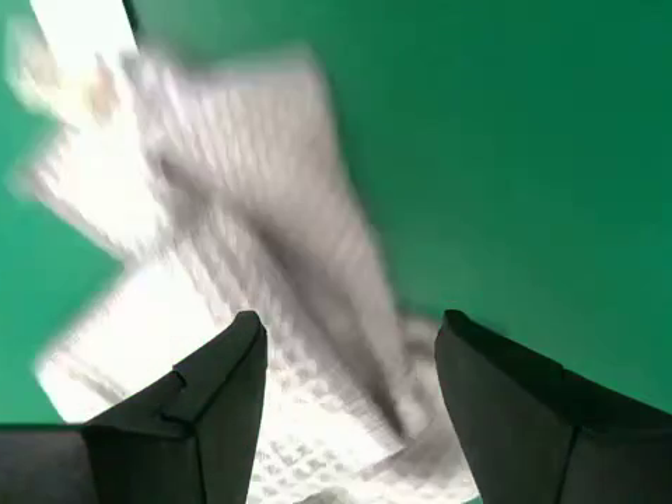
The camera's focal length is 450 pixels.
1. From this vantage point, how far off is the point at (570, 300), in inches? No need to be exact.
9 inches
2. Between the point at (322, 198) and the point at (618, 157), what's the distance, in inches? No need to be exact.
5 inches
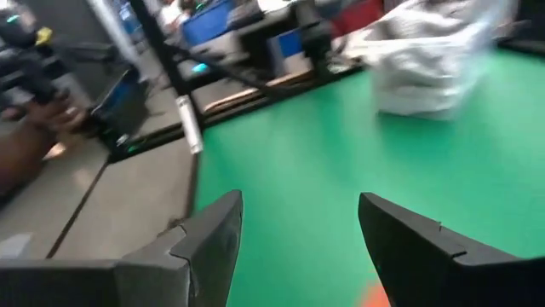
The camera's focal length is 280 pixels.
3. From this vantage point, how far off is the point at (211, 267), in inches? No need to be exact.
3 inches
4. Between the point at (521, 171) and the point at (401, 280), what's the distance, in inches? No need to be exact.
16 inches
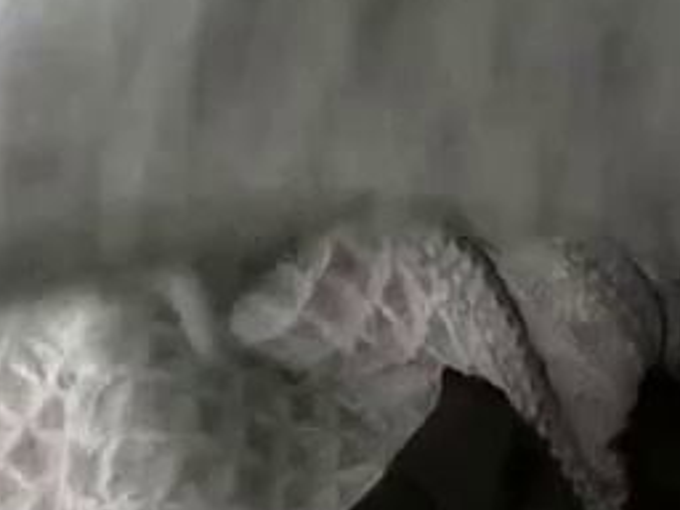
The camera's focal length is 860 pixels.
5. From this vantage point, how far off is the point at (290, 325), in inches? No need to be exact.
4 inches
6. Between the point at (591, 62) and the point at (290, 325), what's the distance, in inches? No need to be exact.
2 inches
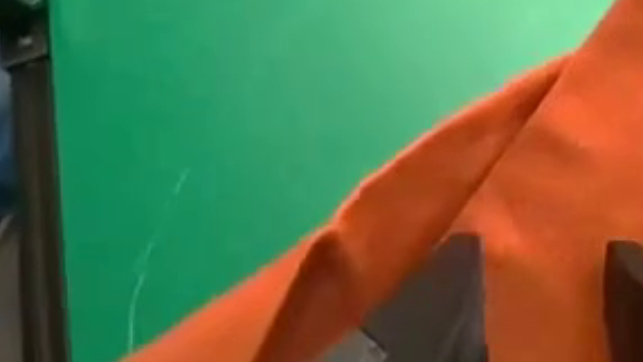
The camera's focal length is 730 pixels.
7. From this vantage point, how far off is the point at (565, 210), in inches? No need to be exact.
4 inches
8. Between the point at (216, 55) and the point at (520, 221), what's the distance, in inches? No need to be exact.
10 inches
